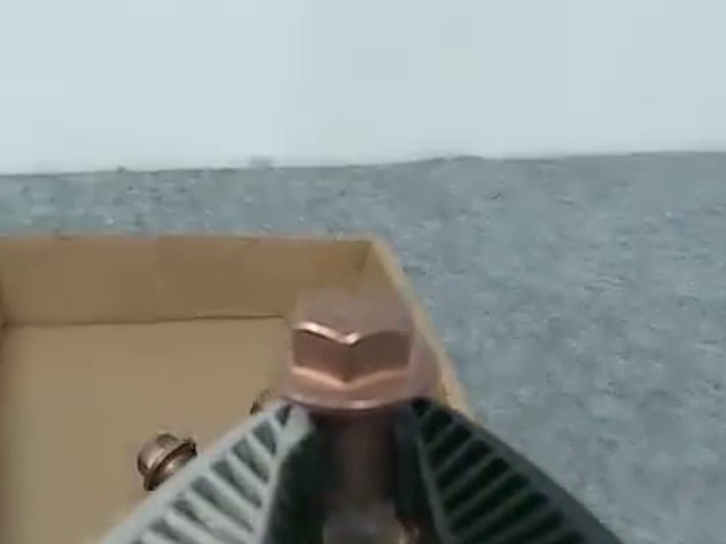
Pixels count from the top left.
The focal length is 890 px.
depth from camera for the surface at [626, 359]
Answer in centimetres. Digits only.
38.9

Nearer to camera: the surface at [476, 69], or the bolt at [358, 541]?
bolt at [358, 541]

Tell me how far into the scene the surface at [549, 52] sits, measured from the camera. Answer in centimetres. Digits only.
49.6

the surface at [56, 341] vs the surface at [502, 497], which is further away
surface at [56, 341]

